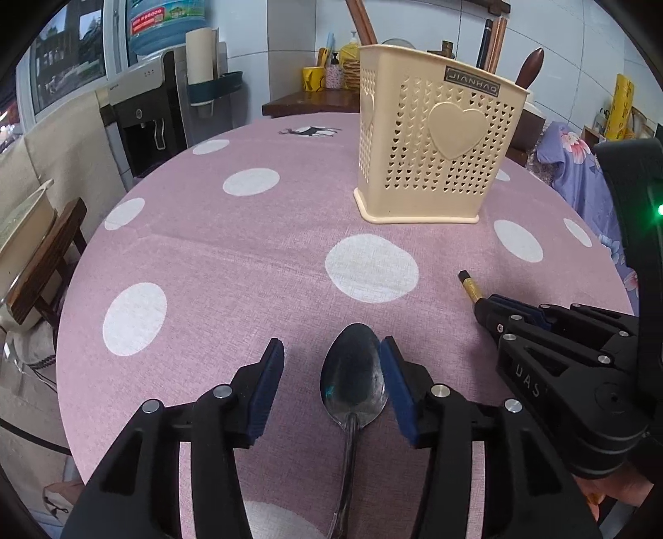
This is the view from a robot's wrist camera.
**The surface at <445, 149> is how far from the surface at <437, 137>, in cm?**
1.4 cm

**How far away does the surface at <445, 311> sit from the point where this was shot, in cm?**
16.6 cm

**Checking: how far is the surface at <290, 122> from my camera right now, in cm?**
44.5 cm

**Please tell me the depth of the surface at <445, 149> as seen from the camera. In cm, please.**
17.1 cm

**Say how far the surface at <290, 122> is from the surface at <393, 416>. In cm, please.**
52.2 cm

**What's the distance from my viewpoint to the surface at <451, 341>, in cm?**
15.1 cm

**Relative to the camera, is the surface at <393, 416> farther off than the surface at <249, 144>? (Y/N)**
N

